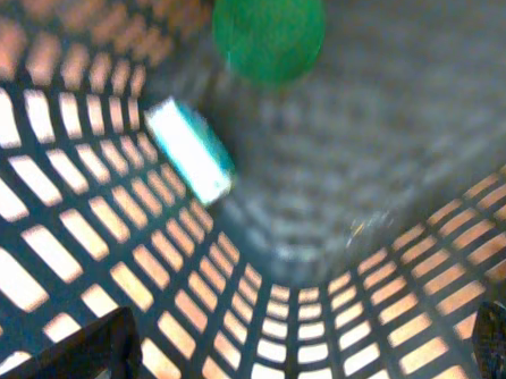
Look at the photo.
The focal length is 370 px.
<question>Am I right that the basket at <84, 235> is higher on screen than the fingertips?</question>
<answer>yes</answer>
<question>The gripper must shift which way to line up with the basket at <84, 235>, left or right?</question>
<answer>left</answer>
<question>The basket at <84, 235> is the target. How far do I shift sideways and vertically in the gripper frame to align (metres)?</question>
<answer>0.112 to the left; 0.027 down</answer>
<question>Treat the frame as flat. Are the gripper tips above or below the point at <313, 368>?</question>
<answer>above</answer>
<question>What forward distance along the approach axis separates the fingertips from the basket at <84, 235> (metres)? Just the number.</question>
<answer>0.085</answer>
